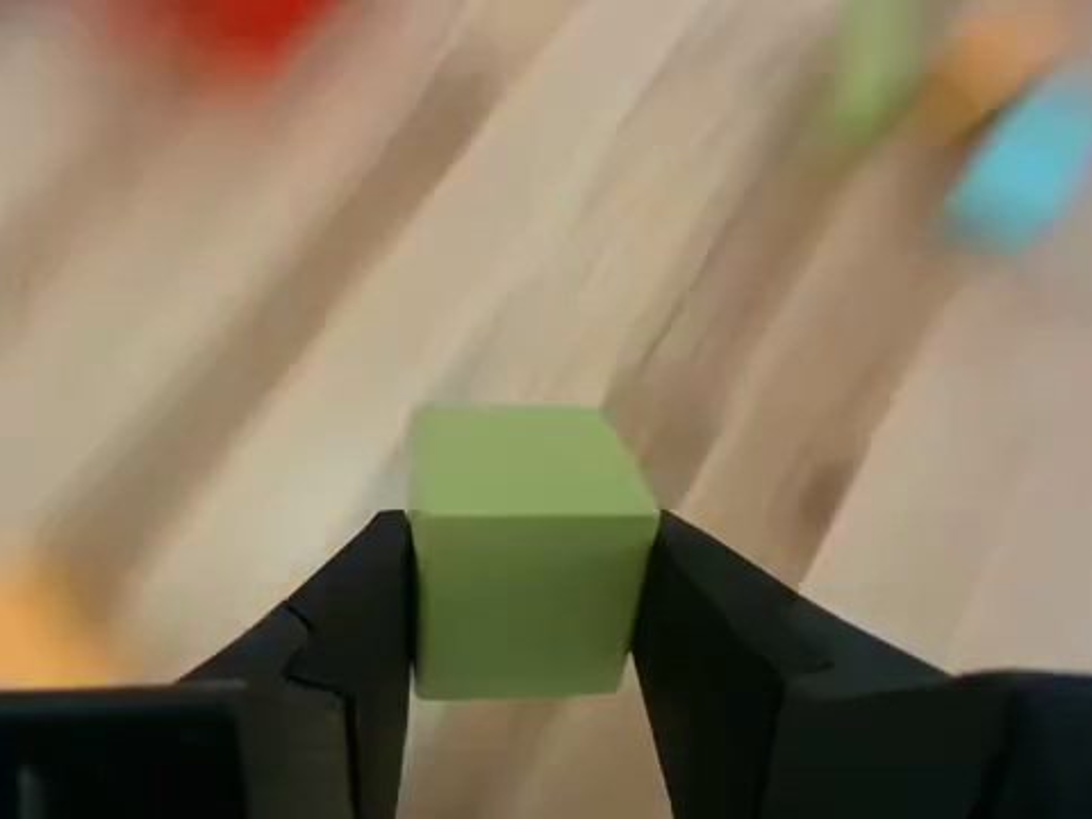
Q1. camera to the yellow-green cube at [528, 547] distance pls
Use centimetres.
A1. about 9 cm

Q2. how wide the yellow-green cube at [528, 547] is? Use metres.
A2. about 0.03 m

